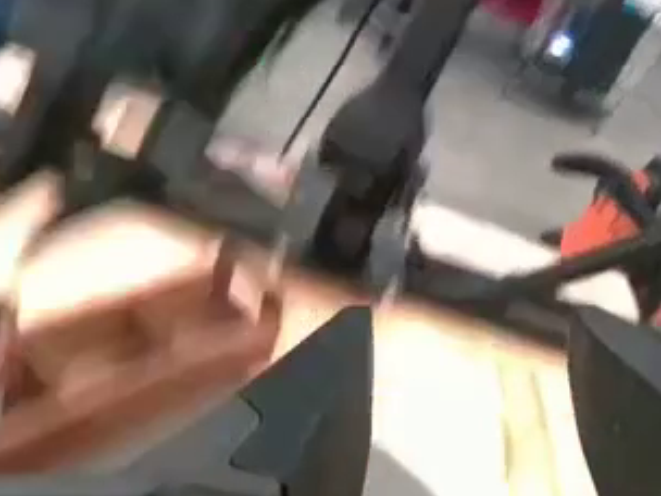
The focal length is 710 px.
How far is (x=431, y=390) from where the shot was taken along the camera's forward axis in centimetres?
58.7

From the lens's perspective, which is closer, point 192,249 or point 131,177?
point 131,177

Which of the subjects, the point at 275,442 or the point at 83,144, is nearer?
the point at 275,442

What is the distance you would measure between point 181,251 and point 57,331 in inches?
6.82

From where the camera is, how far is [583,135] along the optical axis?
3.75m

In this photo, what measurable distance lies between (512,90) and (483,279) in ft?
11.44

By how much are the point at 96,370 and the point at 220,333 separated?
0.283ft

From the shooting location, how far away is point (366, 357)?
0.308 feet

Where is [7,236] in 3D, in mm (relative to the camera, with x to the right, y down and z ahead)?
(-252, -10, 585)

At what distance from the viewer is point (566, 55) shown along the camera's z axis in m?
3.81

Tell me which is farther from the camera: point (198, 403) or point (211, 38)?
point (198, 403)

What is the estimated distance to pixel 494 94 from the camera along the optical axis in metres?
3.81

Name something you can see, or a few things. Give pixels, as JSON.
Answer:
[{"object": "tray", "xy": [101, 364]}]

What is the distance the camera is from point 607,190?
7.086 ft

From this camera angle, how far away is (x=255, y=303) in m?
0.55

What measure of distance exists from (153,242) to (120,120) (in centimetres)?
33.1

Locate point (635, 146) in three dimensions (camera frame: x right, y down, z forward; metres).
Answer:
(1.759, -0.581, 3.860)

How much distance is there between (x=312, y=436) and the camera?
6.8 cm
